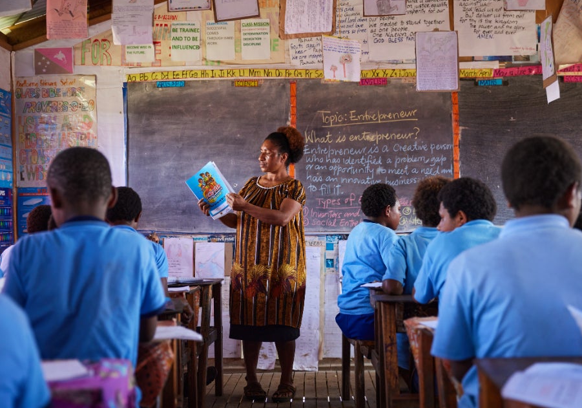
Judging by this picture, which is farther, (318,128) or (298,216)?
(318,128)

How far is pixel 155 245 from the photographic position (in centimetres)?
294

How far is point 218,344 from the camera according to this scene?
3849 mm

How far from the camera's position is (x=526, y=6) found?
148 inches

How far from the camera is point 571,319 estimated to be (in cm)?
126

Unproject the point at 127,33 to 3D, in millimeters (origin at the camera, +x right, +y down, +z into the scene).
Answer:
(-1023, -1067, 3587)

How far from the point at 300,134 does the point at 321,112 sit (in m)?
0.94

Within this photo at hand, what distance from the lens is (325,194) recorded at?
4654 mm

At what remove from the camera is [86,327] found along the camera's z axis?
4.72ft

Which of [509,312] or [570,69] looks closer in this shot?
[509,312]

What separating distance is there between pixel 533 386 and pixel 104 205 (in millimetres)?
1157

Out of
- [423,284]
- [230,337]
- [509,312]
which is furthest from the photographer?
[230,337]

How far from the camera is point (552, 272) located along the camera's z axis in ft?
4.22

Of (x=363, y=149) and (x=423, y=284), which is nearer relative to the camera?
(x=423, y=284)

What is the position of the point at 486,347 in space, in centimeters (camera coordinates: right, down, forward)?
(47, 34, 136)

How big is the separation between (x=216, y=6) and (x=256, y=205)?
1276 millimetres

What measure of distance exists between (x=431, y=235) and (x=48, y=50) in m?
3.65

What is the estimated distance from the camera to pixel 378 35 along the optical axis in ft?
15.4

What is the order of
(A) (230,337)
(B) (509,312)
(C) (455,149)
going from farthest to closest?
(C) (455,149), (A) (230,337), (B) (509,312)

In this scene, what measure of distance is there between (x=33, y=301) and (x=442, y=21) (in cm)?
412

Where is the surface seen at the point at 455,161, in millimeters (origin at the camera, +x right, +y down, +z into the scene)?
(1341, -342, 4625)

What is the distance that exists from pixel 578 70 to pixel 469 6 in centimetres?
103

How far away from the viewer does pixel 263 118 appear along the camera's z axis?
469 centimetres
